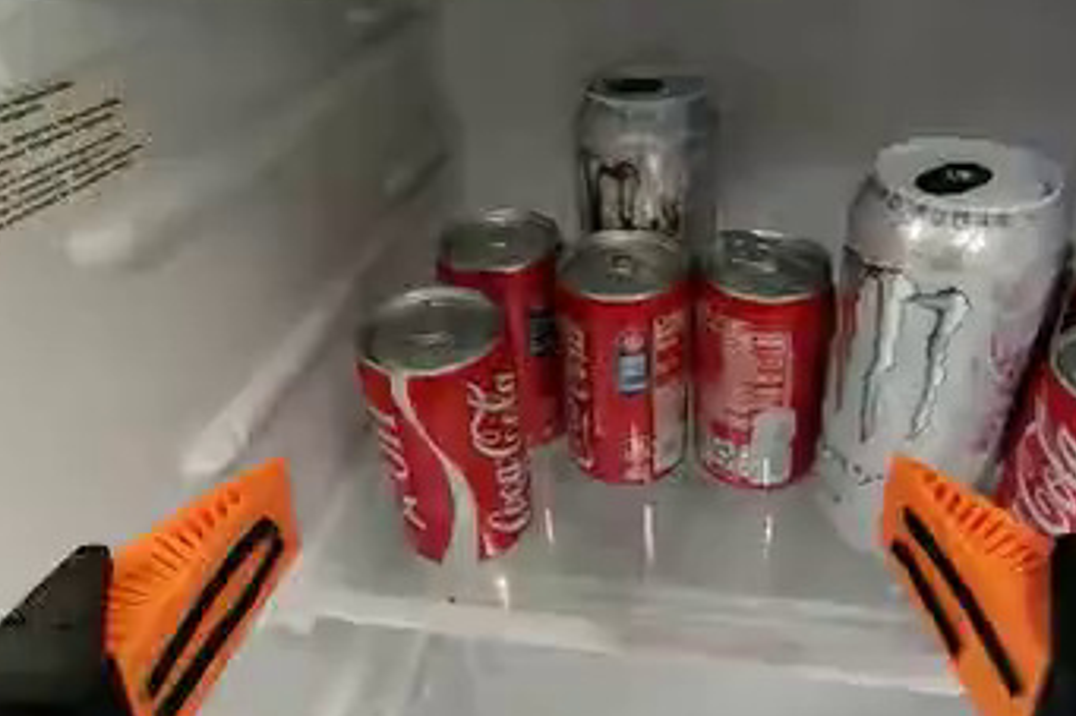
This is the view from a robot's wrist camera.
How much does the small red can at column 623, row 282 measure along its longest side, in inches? 4.3
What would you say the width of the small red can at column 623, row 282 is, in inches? 1.9
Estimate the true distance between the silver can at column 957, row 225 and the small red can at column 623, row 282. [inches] 4.7
